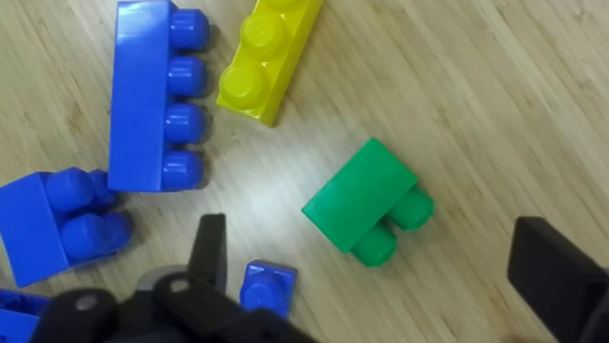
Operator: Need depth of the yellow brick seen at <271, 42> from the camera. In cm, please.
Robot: 30.7
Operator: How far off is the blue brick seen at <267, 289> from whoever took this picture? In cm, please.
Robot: 32.3
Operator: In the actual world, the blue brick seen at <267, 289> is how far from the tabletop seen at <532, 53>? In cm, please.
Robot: 22.2
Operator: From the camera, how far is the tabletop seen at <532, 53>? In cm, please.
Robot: 33.9
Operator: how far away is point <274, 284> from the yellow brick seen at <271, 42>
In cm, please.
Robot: 14.7
